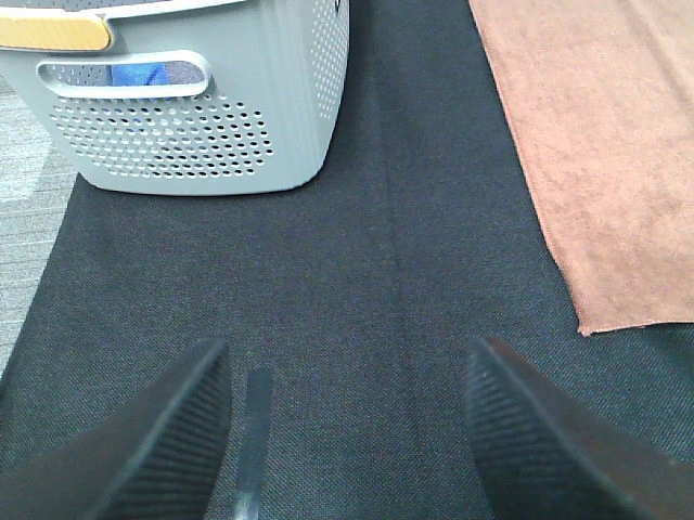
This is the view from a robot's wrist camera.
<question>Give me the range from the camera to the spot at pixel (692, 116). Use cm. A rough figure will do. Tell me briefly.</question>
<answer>Roughly 47 cm from the viewpoint.</answer>
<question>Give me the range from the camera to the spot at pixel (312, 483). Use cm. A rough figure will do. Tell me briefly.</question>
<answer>Roughly 32 cm from the viewpoint.</answer>
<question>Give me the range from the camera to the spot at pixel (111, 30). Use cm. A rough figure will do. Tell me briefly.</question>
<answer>Roughly 33 cm from the viewpoint.</answer>
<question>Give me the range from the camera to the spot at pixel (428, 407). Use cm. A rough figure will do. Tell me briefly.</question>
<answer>Roughly 34 cm from the viewpoint.</answer>
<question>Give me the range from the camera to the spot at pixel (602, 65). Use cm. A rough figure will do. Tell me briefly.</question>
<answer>Roughly 52 cm from the viewpoint.</answer>
